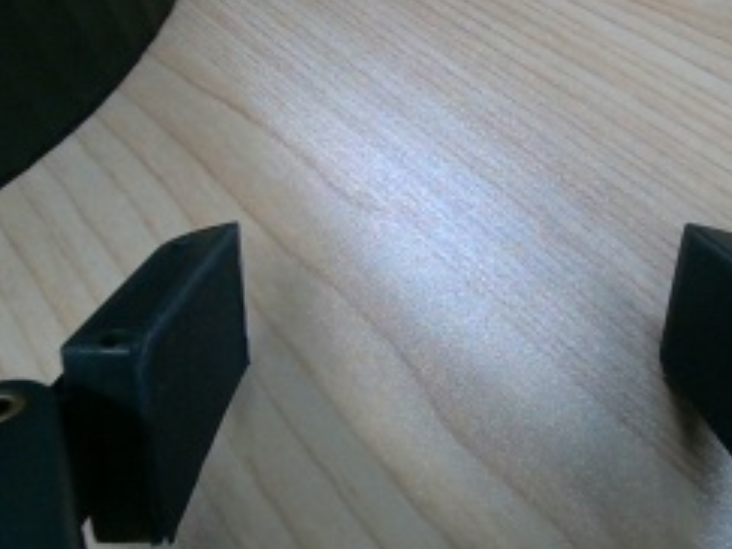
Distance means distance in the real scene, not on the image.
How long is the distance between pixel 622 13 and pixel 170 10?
0.105 m

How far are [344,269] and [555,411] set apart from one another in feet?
0.142

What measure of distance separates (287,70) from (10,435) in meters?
0.103

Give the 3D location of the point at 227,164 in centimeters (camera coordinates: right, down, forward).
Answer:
(-2.8, -2.2, 13.3)

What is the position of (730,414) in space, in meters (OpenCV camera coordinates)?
(0.044, 0.017, 0.078)

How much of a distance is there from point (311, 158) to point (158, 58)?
1.93 inches

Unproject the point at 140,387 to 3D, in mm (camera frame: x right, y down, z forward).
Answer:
(-22, 11, 65)

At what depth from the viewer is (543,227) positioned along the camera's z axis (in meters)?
0.118

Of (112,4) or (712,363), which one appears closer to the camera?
(712,363)

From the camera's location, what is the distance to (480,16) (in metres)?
0.144

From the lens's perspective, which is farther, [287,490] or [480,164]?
[480,164]

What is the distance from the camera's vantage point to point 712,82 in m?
0.128

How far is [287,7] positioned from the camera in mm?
153

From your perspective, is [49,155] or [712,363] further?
[49,155]

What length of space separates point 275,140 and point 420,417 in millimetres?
64

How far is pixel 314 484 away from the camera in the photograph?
10.2 cm

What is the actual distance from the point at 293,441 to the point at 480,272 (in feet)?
0.139

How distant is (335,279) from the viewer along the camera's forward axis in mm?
118

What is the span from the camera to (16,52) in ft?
0.397

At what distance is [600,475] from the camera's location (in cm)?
9.8

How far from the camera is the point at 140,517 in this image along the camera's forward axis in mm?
70

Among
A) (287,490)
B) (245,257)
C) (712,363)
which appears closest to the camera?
(712,363)

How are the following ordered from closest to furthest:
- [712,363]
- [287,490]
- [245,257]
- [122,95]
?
[712,363]
[287,490]
[245,257]
[122,95]
